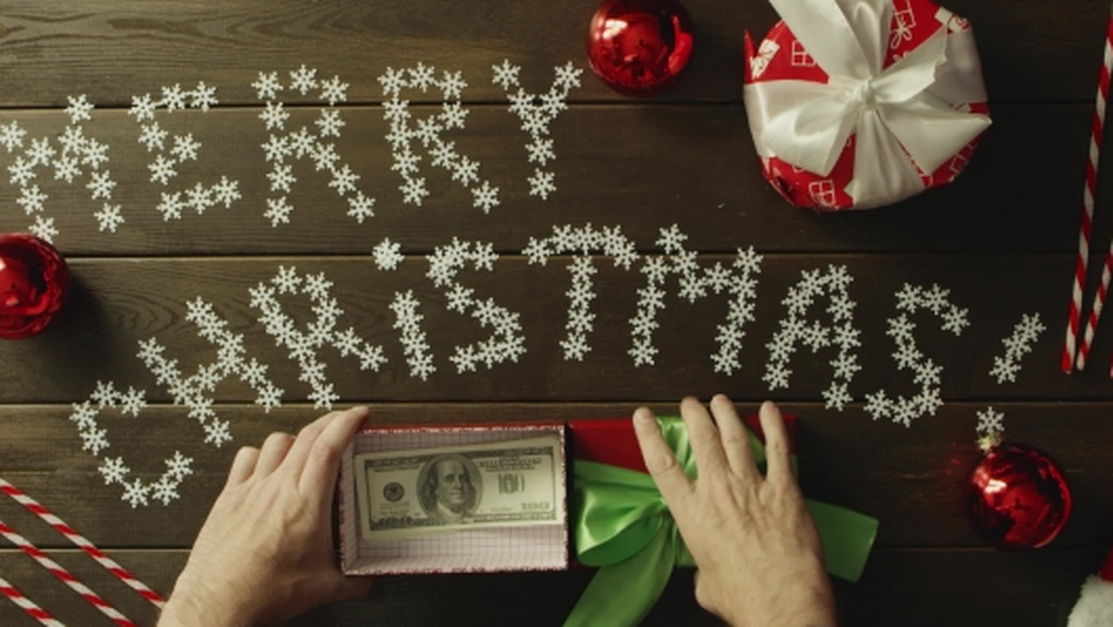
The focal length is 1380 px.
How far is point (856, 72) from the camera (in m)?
0.986
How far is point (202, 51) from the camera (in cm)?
109.0
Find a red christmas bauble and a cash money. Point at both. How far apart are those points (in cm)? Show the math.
Red christmas bauble: pixel (1017, 498), depth ≈ 103.0 cm
Cash money: pixel (460, 487), depth ≈ 103.5 cm
Gap in the image plane ≈ 41.5 cm
Depth gap = 103.5 − 103.0 = 0.5 cm
Distance = √(gap in the image plane² + depth gap²) = √(41.5² + 0.5²) = 41.5 cm
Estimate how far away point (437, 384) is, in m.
1.095
